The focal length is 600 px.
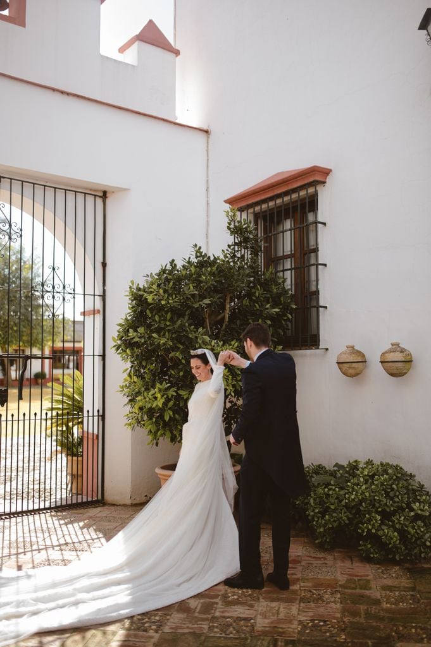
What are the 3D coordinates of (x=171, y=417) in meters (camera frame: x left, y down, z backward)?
(0.42, 0.90, -5.70)

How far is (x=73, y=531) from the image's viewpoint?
18.6 feet

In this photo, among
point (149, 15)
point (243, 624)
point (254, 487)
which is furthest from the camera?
point (149, 15)

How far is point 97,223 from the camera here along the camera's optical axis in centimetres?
705

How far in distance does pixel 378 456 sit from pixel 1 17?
6.09m

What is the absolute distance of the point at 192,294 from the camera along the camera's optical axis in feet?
18.7

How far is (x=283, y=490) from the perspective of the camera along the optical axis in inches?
160

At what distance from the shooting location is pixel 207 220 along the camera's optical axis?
291 inches

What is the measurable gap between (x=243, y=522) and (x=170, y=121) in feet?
16.1

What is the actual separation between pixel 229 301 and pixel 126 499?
257cm

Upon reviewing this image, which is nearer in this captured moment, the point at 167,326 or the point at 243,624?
the point at 243,624

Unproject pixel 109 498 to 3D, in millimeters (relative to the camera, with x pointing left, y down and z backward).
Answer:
(1208, 2000, -6805)

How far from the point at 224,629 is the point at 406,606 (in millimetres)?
1158

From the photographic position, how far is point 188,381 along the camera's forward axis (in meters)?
5.69

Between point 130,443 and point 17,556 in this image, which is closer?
point 17,556

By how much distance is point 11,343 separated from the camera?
76.2ft

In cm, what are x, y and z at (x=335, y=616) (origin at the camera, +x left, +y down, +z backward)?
(-72, 176, -358)

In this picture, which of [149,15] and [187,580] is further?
[149,15]

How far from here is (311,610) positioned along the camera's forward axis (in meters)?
3.68

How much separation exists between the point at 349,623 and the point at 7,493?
521cm

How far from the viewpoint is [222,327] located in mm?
5957

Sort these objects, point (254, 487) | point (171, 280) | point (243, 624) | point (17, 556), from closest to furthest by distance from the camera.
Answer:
point (243, 624) < point (254, 487) < point (17, 556) < point (171, 280)

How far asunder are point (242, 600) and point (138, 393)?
7.94ft
